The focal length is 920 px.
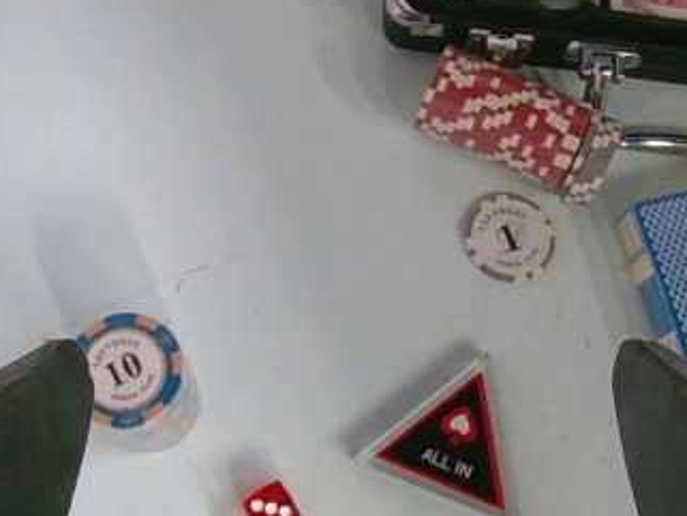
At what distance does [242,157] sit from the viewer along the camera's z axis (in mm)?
411

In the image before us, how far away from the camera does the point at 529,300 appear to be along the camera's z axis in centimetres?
40.0

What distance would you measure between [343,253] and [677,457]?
0.286m

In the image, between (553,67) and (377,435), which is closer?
(377,435)

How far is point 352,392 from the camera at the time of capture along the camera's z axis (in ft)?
1.257

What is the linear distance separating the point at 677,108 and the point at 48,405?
1.227 feet

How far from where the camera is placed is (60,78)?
0.416 m

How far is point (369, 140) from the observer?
1.368ft

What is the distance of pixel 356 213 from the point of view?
406 mm

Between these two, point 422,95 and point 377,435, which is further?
point 422,95

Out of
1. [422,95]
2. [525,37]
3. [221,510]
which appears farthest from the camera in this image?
[422,95]

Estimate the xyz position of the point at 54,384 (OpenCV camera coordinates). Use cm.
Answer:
(-4.1, 1.8, 13.3)

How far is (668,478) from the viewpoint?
0.123 metres

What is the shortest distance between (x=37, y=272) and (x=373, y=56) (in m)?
0.179

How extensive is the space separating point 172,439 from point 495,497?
13.1 cm

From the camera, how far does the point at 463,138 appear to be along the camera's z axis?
1.289ft

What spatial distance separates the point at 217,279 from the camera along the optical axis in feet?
1.291

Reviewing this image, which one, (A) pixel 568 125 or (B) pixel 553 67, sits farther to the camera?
(B) pixel 553 67

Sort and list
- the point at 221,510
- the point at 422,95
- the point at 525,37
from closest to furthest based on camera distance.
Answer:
1. the point at 221,510
2. the point at 525,37
3. the point at 422,95

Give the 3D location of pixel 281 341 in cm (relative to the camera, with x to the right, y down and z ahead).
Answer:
(-2.6, 3.5, 38.7)

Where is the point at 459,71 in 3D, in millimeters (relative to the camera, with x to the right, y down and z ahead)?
(49, -78, 386)

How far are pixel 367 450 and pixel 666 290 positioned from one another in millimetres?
142

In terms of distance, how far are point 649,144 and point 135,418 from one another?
257 millimetres
